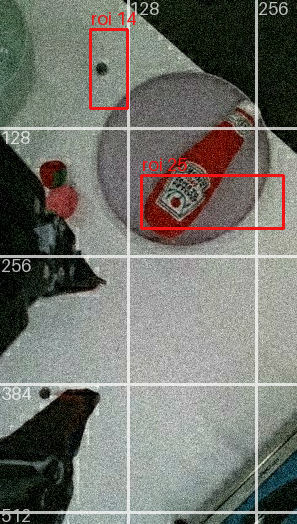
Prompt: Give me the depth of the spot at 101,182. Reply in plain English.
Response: From where the picture was taken, the spot at 101,182 is about 22.0in away.

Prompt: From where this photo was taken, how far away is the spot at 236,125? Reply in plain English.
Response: The camera is separated from the spot at 236,125 by 20.4in.

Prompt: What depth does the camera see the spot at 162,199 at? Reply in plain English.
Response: The camera is separated from the spot at 162,199 by 20.1in.

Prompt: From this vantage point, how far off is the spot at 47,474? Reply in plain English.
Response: From the viewpoint of this photo, the spot at 47,474 is 4.6in away.

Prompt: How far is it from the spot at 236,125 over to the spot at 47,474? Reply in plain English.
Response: Measured point to point, the spot at 236,125 and the spot at 47,474 are 19.6in apart.

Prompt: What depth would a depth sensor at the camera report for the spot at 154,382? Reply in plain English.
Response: The distance between the camera and the spot at 154,382 comes out to 22.4in.

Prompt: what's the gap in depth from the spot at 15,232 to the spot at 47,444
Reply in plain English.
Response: The distance from the camera to the spot at 47,444 exceeds that to the spot at 15,232 by 0.9in.

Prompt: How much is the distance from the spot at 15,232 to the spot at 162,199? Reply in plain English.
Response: The estimated distance from the spot at 162,199 to the spot at 15,232 is 16.5in.

